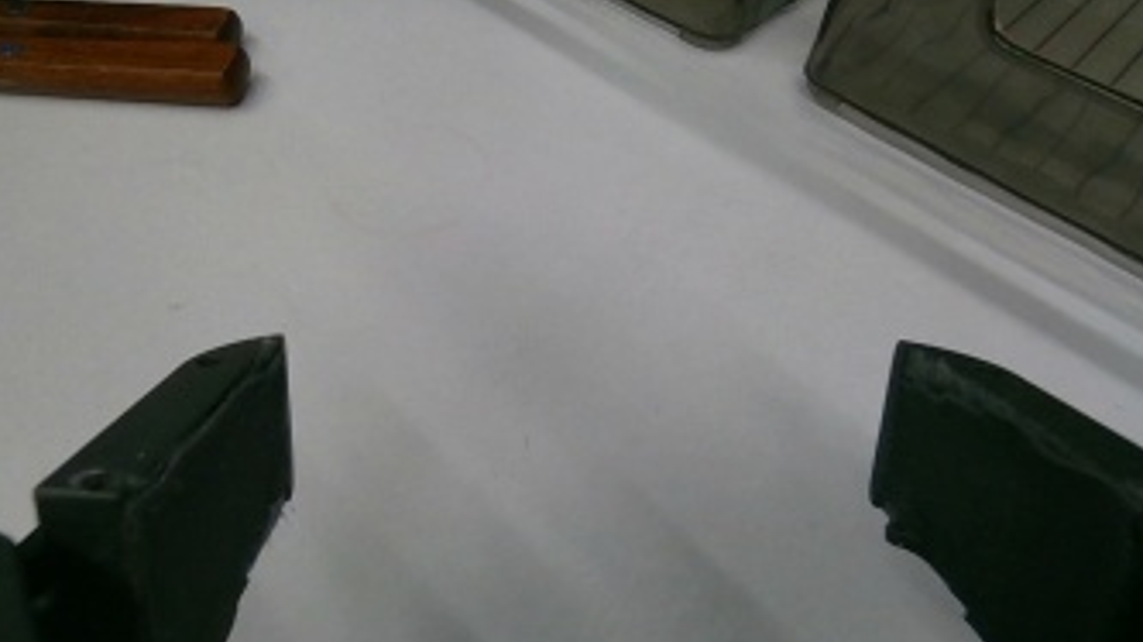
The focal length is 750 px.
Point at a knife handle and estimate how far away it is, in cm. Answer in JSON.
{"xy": [101, 70], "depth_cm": 18.9}
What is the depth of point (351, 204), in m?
0.172
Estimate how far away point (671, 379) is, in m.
0.142
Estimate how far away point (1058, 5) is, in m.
0.217
